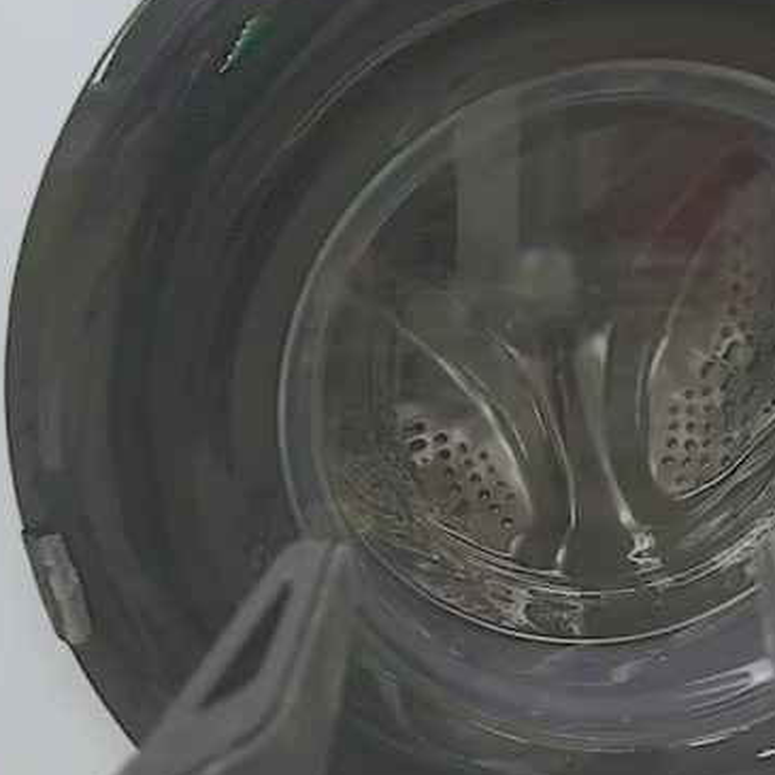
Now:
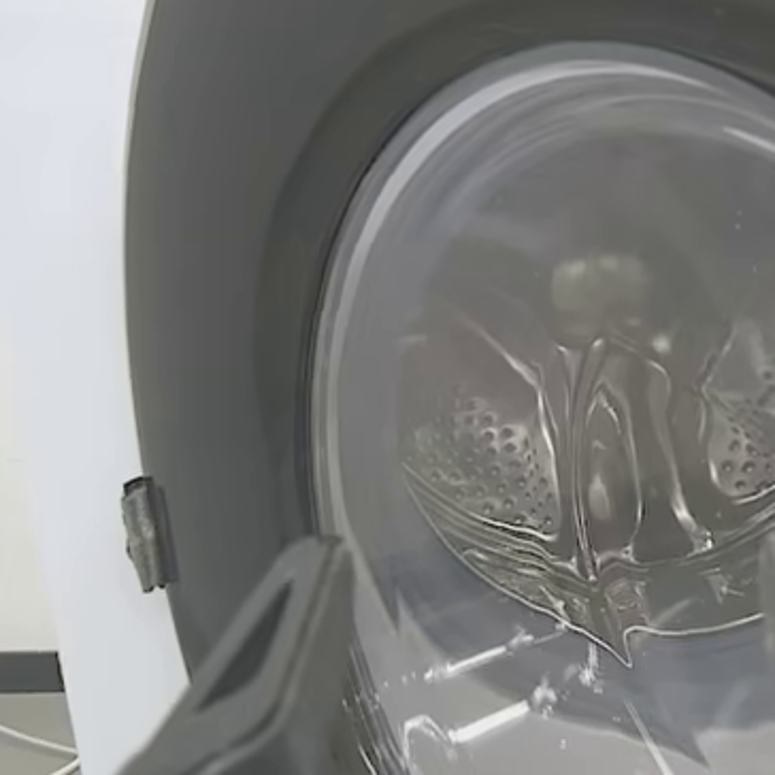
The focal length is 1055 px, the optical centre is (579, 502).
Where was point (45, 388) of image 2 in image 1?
out of view
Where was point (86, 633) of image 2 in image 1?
out of view
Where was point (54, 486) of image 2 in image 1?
out of view
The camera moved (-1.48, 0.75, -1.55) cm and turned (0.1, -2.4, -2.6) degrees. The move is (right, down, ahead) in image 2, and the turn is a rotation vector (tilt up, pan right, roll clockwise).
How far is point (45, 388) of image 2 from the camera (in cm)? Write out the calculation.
In image 1: out of view, so can't triangulate
Depth ≈ 45.1 cm
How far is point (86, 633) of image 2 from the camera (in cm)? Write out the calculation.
In image 1: out of view, so can't triangulate
Depth ≈ 49.5 cm
